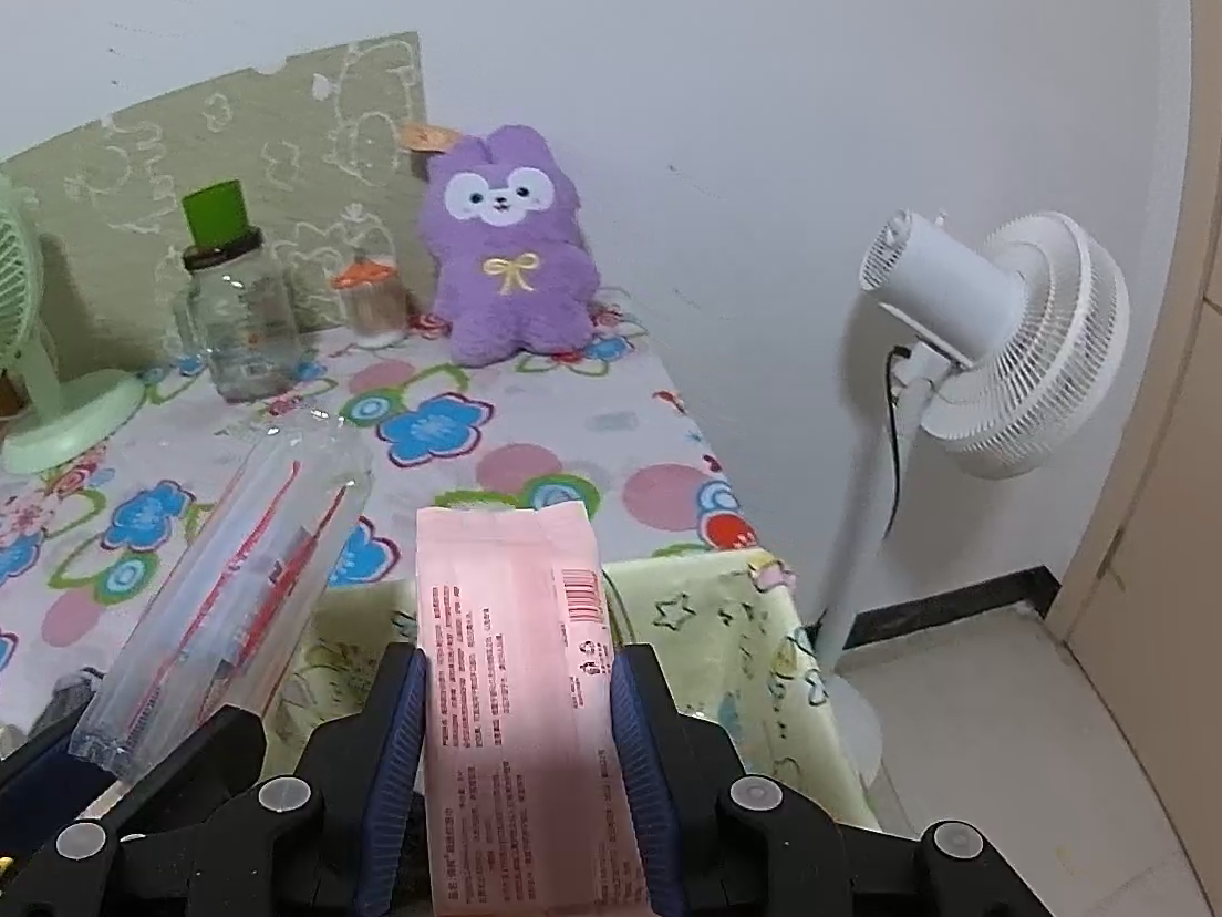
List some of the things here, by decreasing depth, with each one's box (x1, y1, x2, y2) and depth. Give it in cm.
small orange-lidded jar: [330, 256, 408, 349]; 57.4 cm
purple plush toy: [420, 126, 599, 367]; 52.5 cm
glass jar: [175, 228, 304, 402]; 51.8 cm
white standing fan: [816, 212, 1129, 782]; 49.0 cm

